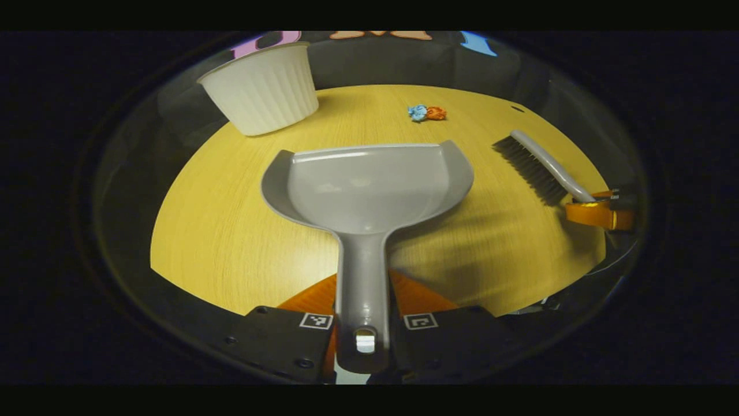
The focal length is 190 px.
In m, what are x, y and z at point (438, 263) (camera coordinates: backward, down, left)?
(-0.152, 0.053, -0.063)

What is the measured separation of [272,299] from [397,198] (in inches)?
6.68

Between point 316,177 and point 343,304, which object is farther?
point 316,177

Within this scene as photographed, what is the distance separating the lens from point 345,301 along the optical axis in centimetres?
9.6

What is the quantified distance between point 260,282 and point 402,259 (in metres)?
0.143

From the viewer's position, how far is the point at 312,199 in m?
0.191

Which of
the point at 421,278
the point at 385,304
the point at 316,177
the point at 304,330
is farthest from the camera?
the point at 316,177

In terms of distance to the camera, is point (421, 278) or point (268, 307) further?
point (421, 278)

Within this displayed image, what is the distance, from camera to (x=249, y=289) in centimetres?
14.5

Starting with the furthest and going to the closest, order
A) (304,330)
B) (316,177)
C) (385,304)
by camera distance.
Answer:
(316,177)
(385,304)
(304,330)

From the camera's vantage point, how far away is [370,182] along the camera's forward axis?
0.644ft

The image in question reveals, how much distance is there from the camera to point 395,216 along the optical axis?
0.174 metres

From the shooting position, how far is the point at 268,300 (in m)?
0.139

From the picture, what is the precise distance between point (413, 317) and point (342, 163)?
0.189 meters

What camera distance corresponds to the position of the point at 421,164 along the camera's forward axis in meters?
0.198

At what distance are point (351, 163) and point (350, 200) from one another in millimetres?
54

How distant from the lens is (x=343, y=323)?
8.5cm

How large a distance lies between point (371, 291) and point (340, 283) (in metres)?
0.020

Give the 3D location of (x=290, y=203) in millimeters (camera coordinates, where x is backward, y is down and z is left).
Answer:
(-184, -9, 83)

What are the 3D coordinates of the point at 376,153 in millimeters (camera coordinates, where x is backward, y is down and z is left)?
(-207, -77, -9)

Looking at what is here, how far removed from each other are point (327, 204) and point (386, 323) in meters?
0.142

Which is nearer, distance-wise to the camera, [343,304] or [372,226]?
[343,304]

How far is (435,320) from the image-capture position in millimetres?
67
